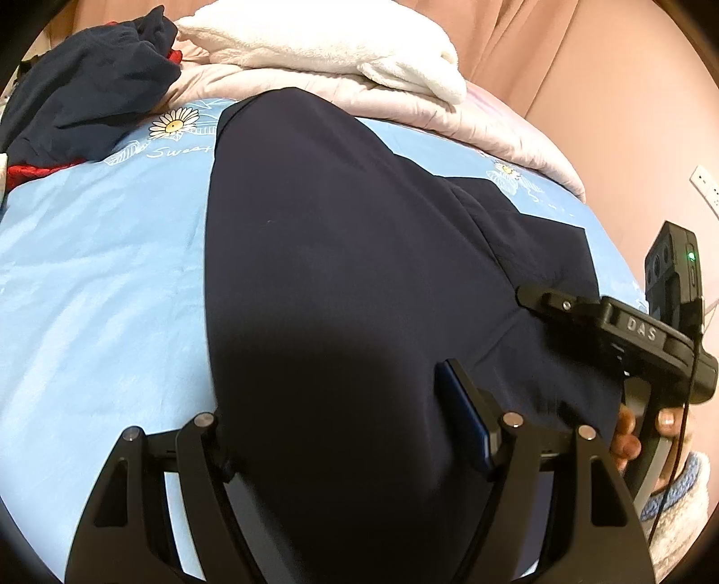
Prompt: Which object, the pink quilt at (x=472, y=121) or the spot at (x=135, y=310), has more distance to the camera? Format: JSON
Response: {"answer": "pink quilt at (x=472, y=121)"}

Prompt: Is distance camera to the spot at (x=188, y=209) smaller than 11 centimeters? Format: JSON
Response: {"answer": false}

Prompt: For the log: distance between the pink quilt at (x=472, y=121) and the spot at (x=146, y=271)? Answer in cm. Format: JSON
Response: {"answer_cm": 55.6}

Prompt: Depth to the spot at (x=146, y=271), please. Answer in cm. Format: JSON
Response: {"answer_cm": 15.1}

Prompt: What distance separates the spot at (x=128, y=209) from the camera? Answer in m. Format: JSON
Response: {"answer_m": 0.173}

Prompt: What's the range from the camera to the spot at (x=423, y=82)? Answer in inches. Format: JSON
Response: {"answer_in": 13.8}

